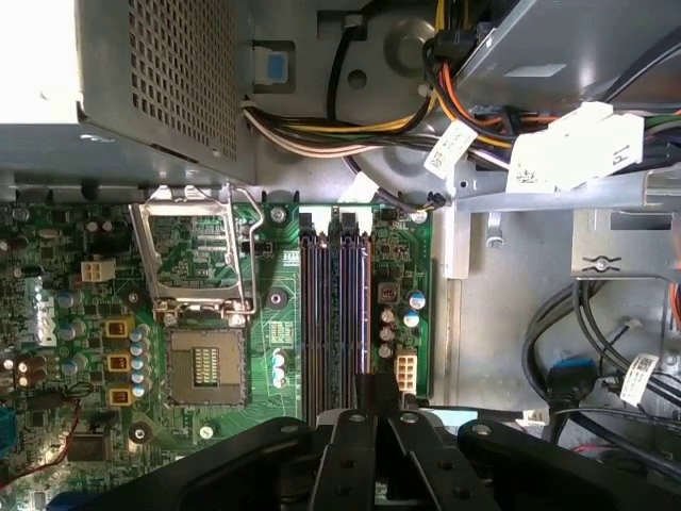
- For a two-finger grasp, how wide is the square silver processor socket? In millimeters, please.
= 40
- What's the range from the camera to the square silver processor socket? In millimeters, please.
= 223
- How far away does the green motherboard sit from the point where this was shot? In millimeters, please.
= 220
